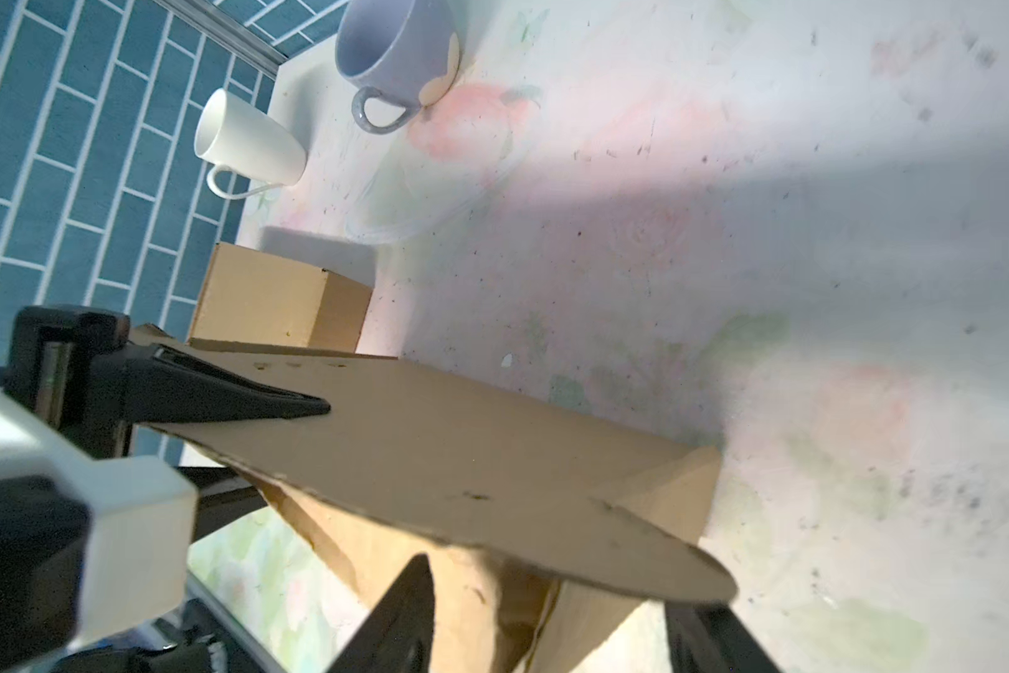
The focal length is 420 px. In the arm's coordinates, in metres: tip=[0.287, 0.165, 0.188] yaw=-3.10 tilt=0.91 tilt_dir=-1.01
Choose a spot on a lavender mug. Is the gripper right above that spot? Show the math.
Lavender mug: pixel (404, 35)
Spot straight below the gripper: (699, 510)
Offset right in the picture ≈ -0.189 m
Offset up in the picture ≈ 0.353 m
Picture right, in the arm's axes = (cos(yaw), sin(yaw)) = (cos(-3.10), sin(-3.10)) = (-0.999, -0.042)
Picture up, in the arm's axes = (-sin(yaw), cos(yaw)) = (0.042, -0.999)
Move = offset right × picture right + offset up × picture up = -0.189 × (-0.999, -0.042) + 0.353 × (0.042, -0.999) = (0.204, -0.345) m
Target = tip + move = (0.287, 0.165) + (0.204, -0.345) = (0.491, -0.180) m
Distance to move = √(0.204² + (-0.345)²) = 0.401 m
Lined up (within 0.02 m)? 0.401 ≥ 0.02, so no
